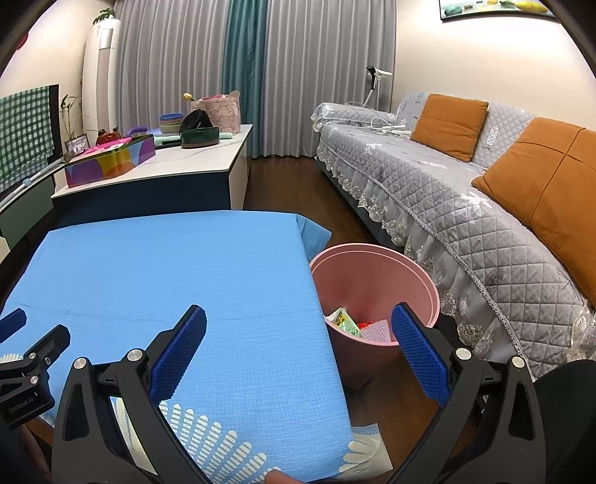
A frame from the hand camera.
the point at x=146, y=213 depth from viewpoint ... 0.46 m
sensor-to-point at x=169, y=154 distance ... 0.60 m
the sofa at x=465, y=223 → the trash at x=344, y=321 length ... 0.36 m
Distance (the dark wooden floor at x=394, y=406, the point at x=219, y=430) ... 0.48 m
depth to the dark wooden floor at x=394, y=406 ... 0.43 m
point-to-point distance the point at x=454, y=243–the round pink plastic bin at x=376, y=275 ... 0.21 m
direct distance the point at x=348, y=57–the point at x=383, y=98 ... 0.56 m
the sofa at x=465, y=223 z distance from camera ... 0.42 m
